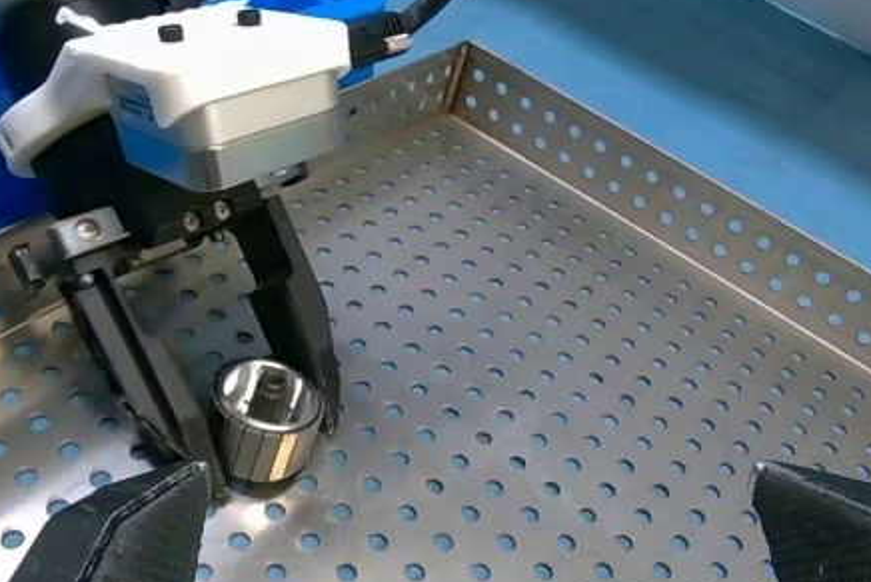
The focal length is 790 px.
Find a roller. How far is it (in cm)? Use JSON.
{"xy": [266, 421], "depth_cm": 23.9}
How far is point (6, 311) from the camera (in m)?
0.26
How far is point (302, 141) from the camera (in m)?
0.17
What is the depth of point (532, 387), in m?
0.30
